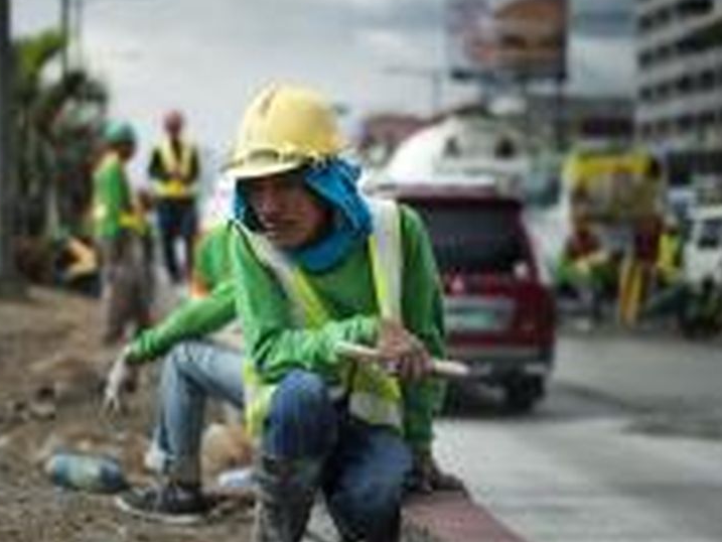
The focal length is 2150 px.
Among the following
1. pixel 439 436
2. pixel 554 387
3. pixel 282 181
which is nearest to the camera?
pixel 282 181

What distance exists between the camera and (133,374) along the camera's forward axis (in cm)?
838

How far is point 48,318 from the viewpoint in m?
24.2

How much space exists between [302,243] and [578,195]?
32375 millimetres

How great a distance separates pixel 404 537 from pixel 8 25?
20.2 metres

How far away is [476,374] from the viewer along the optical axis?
57.8ft

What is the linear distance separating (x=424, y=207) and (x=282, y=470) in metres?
11.1

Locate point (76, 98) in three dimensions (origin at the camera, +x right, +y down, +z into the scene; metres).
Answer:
(-6.34, -3.84, 47.82)

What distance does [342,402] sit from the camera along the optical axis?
6588mm

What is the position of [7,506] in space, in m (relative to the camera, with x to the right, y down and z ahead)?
(-1.47, 0.98, 8.93)

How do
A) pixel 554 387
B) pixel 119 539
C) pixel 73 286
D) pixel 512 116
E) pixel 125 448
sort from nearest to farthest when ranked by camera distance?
pixel 119 539 < pixel 125 448 < pixel 554 387 < pixel 73 286 < pixel 512 116

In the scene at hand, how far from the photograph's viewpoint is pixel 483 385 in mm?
18730

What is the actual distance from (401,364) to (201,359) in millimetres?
2488

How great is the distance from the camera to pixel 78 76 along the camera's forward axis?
1857 inches

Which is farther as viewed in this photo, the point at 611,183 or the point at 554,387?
the point at 611,183

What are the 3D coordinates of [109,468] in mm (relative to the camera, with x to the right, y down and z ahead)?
(-1177, 925, 10053)

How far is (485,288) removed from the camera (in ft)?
58.4

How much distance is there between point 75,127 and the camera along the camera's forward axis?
159ft

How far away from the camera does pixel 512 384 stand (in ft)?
59.6

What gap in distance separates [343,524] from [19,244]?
25.4m

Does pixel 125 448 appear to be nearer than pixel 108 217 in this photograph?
Yes

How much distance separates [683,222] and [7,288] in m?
15.6

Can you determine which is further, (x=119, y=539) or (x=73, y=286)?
(x=73, y=286)
